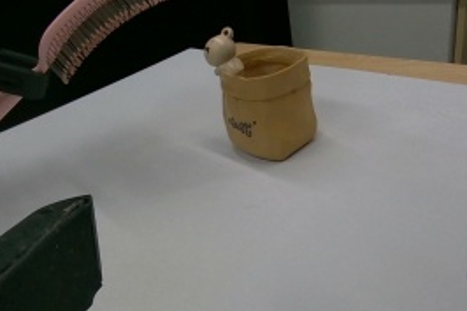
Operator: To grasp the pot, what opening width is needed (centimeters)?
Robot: 7.4 cm
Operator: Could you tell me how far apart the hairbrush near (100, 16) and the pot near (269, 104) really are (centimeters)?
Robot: 15.3 cm
